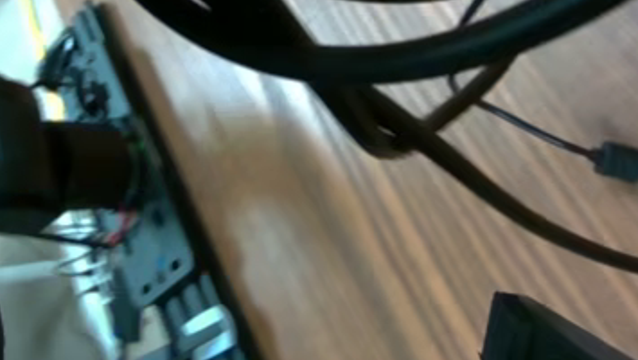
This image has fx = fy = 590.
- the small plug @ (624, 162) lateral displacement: 15.9 cm right
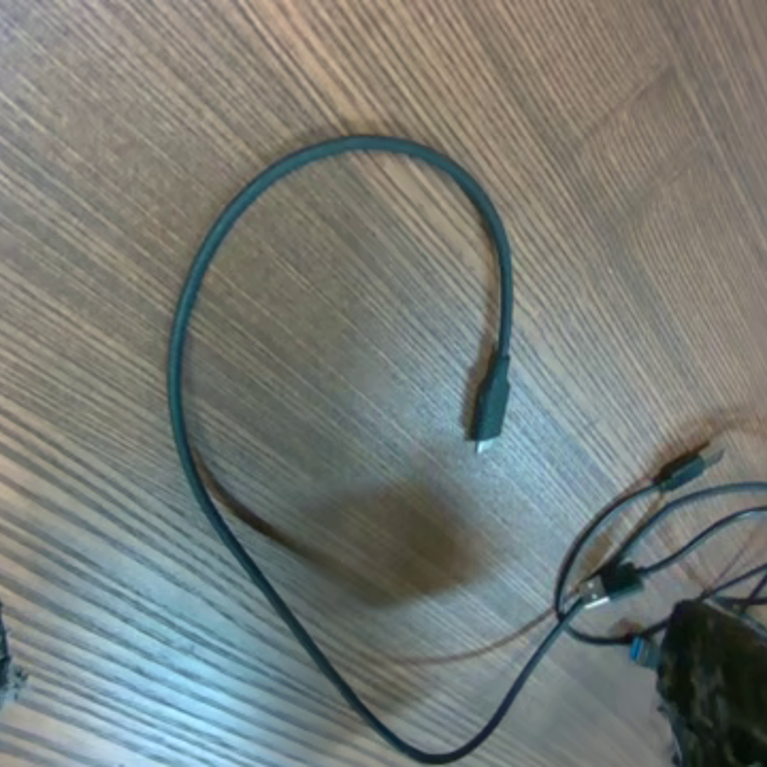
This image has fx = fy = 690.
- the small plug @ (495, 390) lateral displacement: 5.6 cm right
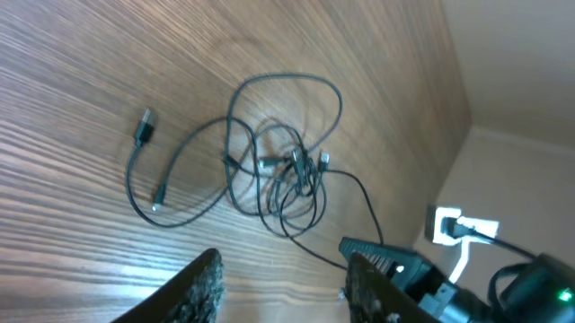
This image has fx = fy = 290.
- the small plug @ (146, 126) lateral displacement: 13.1 cm left
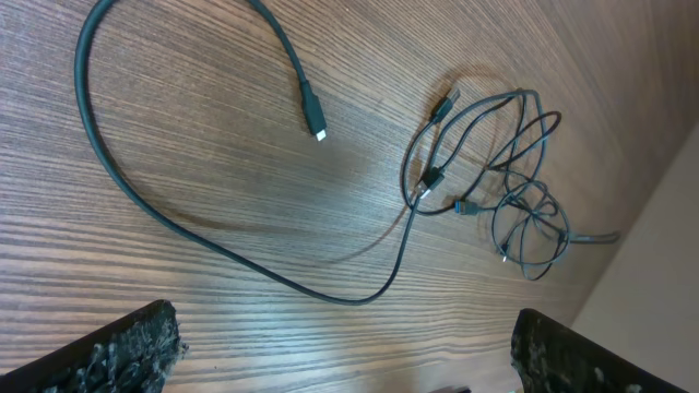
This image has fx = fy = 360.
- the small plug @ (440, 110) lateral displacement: 7.5 cm right
